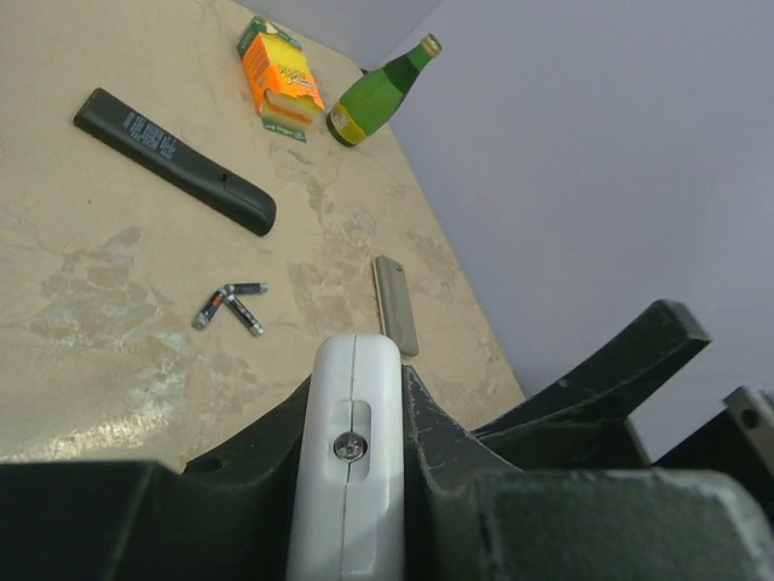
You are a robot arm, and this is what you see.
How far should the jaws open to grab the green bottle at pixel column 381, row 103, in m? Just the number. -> 0.06
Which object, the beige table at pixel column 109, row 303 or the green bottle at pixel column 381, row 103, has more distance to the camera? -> green bottle
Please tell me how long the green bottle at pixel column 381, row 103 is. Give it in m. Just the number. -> 0.18
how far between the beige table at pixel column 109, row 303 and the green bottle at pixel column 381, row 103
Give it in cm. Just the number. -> 45
